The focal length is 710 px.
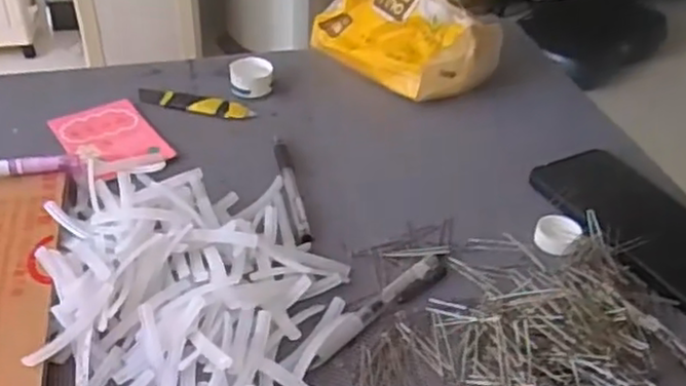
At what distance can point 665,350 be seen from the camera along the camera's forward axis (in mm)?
423

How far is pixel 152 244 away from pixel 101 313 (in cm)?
6.1

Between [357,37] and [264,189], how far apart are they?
0.749ft

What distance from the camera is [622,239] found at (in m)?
0.495

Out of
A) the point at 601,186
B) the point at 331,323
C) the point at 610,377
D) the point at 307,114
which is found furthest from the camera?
the point at 307,114

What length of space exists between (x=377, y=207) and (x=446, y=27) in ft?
0.663

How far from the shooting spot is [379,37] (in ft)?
2.175

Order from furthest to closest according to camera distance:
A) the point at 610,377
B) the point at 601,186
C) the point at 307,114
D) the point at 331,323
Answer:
the point at 307,114
the point at 601,186
the point at 331,323
the point at 610,377

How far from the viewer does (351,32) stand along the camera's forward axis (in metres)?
0.698

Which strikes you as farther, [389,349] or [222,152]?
[222,152]

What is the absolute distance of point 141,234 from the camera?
0.456m

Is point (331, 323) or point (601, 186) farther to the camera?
point (601, 186)

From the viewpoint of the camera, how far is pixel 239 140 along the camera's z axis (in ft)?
1.902

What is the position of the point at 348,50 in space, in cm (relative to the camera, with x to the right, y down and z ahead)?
(0.4, -12.9, 68.1)

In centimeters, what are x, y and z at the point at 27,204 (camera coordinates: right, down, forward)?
(-21.7, 0.9, 48.3)

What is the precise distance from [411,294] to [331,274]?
0.052 m

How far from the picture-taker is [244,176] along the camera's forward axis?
534 mm

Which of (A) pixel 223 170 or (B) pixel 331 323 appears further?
(A) pixel 223 170

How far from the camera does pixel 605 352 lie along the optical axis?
386 mm

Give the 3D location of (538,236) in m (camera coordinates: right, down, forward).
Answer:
(0.136, 0.032, 0.505)

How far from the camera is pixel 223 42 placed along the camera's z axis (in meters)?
2.332

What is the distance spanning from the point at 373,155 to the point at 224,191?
0.125m

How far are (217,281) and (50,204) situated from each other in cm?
13.8
